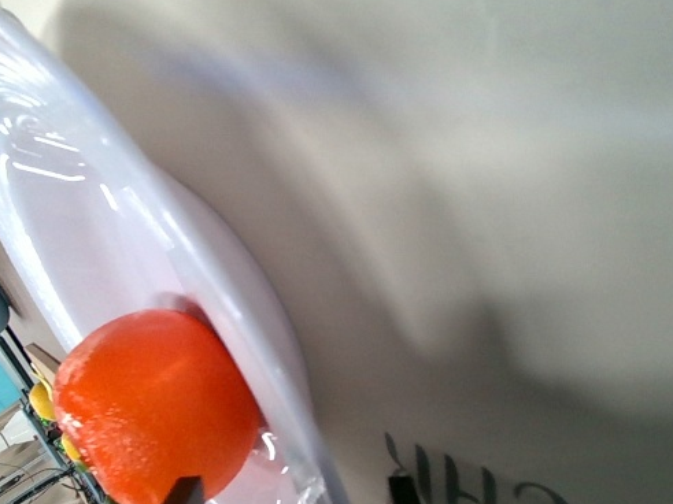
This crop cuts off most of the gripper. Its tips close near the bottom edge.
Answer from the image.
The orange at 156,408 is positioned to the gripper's left.
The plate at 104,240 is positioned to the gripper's left.
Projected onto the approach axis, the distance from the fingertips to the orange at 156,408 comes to 0.9 cm.
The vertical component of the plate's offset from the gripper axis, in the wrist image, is 8.0 cm up.
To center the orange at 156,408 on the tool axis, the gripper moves 4.5 cm left and 2.6 cm up.
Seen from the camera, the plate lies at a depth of 22.1 cm.
